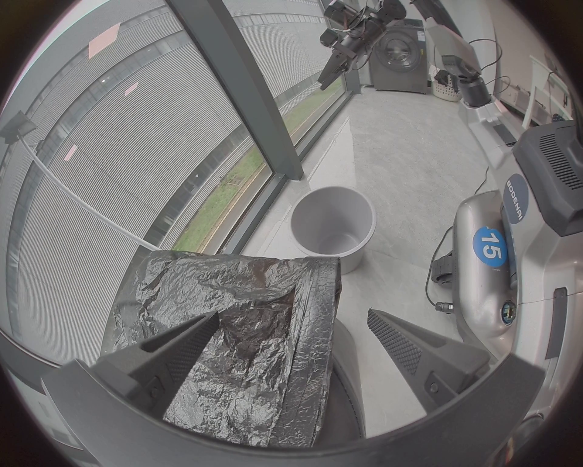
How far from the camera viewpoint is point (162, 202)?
17.87 inches

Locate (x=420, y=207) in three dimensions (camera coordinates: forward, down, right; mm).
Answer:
(540, -112, 540)

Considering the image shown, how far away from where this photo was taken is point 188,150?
46.9cm

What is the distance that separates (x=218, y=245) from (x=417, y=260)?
0.834 m

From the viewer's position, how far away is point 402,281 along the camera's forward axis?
0.447 meters

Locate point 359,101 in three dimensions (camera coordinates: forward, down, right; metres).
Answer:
(1.196, -1.317, 0.685)

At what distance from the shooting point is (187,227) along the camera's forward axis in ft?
1.835

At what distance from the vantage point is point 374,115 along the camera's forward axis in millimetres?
985

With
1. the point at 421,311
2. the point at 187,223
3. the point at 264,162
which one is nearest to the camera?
the point at 421,311

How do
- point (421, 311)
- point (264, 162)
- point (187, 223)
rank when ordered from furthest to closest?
point (264, 162) > point (187, 223) > point (421, 311)

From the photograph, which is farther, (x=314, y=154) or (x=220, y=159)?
(x=314, y=154)

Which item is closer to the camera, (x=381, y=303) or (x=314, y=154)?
(x=381, y=303)

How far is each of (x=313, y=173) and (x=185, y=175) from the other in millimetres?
637

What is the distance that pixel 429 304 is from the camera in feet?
1.238

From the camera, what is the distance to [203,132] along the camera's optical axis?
490mm

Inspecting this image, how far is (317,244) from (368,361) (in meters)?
0.429

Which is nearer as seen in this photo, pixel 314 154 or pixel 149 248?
pixel 149 248

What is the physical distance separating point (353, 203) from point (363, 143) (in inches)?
26.81

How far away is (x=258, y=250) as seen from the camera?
71.0cm

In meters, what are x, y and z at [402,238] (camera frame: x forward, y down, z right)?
(0.515, 0.016, 0.418)

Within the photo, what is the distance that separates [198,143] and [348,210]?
595 mm

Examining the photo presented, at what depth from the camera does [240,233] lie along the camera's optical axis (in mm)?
736

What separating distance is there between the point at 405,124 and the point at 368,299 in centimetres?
120.7
